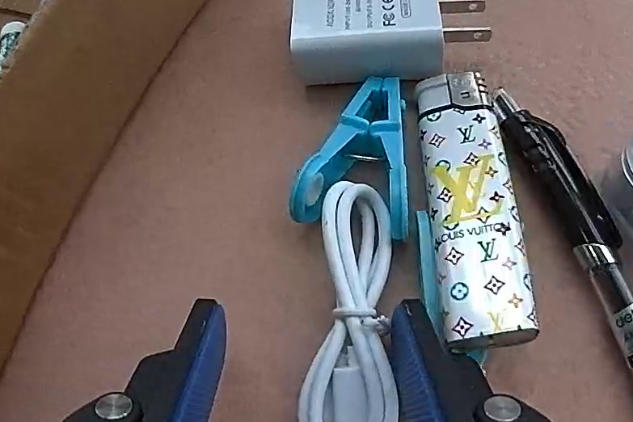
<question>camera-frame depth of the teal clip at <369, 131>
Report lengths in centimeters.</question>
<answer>Looks like 14.1 cm.</answer>
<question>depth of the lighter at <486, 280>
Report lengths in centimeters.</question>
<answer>Looks like 11.0 cm.</answer>
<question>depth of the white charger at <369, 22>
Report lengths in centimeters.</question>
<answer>Looks like 14.5 cm.</answer>
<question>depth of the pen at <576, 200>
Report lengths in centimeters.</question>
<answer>Looks like 12.4 cm.</answer>
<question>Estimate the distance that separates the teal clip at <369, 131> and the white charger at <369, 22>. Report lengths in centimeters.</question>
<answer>About 3.4 cm apart.</answer>
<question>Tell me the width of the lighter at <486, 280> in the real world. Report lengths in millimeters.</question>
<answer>Just about 23 mm.</answer>
